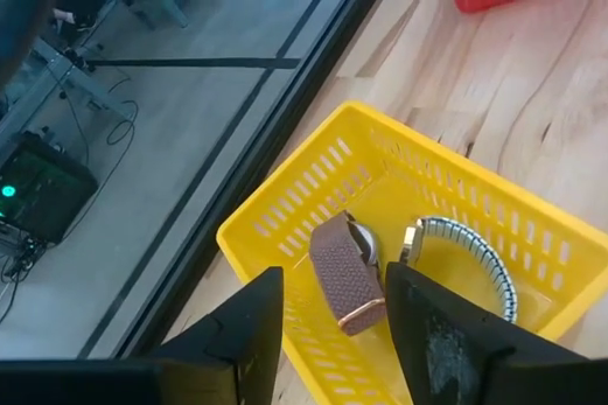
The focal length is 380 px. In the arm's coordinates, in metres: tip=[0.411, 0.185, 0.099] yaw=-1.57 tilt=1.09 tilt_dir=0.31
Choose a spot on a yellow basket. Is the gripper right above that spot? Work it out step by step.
Yellow basket: pixel (367, 168)
Where the gripper would land: (435, 367)
Offset right in the picture ≈ -0.011 m
Offset up in the picture ≈ 0.116 m
Picture right, in the arm's axes = (cos(yaw), sin(yaw)) = (cos(-1.57), sin(-1.57)) = (0.001, -1.000)
Picture up, in the arm's axes = (-sin(yaw), cos(yaw)) = (1.000, 0.001)
Move = offset right * picture right + offset up * picture up = -0.011 * (0.001, -1.000) + 0.116 * (1.000, 0.001) = (0.116, 0.011) m
Goal = tip + move = (0.411, 0.185) + (0.116, 0.011) = (0.527, 0.196) m
Distance to move = sqrt(0.116^2 + 0.011^2) = 0.117 m
Lined up (within 0.02 m)? 0.117 >= 0.02, so no
